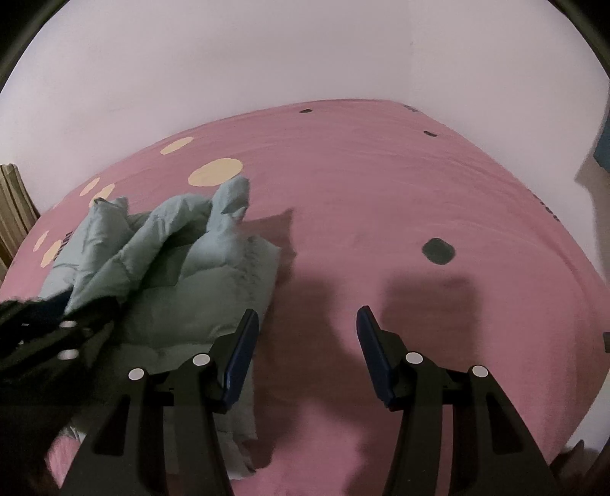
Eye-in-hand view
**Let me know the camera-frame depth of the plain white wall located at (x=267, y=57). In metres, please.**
Close to 0.509 metres.

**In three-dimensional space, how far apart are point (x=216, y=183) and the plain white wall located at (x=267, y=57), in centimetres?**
Close to 50.7 centimetres.

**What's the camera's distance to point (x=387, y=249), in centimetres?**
The camera is 22.4 centimetres from point (x=387, y=249).

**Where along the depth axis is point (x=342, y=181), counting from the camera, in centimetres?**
I'd say 31.2 centimetres.

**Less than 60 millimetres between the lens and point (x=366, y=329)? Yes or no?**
No.

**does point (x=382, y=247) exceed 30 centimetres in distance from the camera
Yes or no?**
No.

